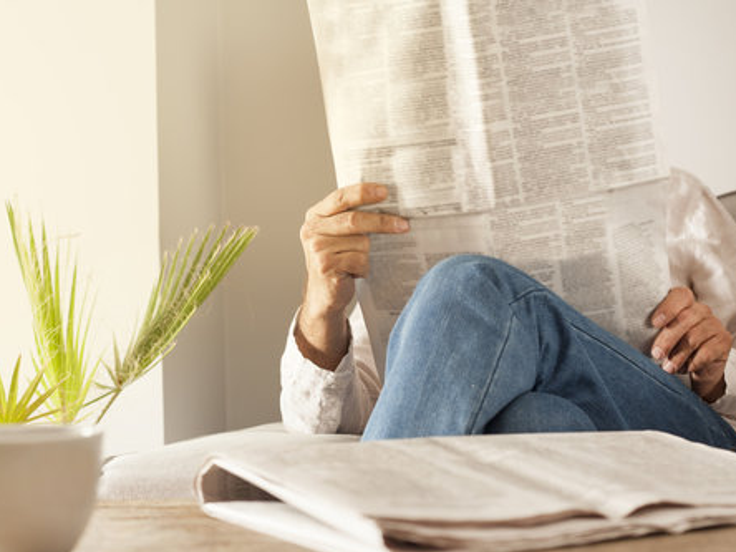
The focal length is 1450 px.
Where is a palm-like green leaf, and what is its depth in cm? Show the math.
Position in the image: (55, 320)
Edges: (9, 204), (78, 416)
Apparent size = sqrt((78 - 9)^2 + (416 - 204)^2) = 223 px
Real size ≈ 25.7 cm
Depth = focal length * real size / apparent size = 1450 * 25.7 / 223 = 167.1 cm
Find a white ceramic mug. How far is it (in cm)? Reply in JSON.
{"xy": [12, 489], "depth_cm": 79.6}
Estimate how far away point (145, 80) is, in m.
1.859
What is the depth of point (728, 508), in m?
0.861
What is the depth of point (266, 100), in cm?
216.8
